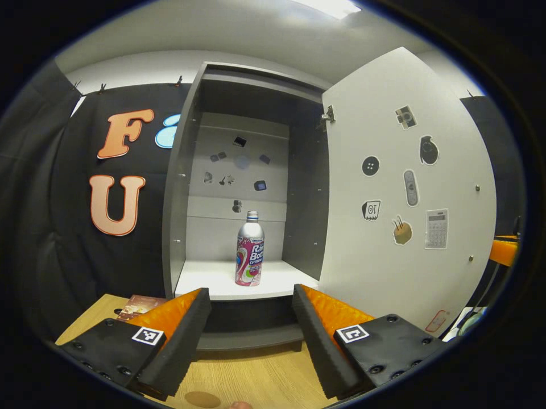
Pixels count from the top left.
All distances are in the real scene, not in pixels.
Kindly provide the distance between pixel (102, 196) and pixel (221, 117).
0.650 meters
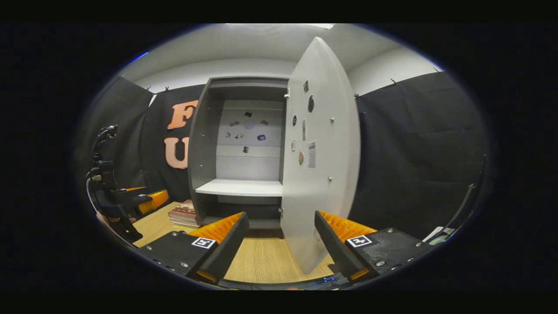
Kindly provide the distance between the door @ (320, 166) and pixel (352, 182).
0.080 meters
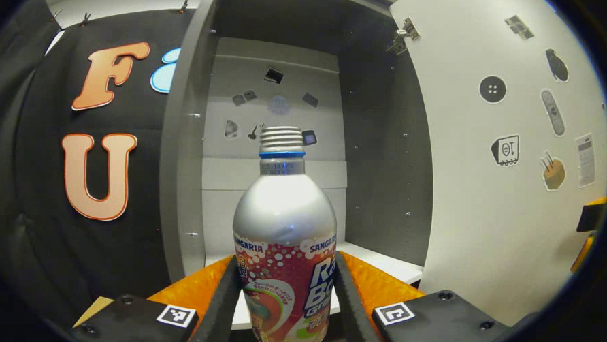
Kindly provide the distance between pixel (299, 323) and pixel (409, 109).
0.389 meters
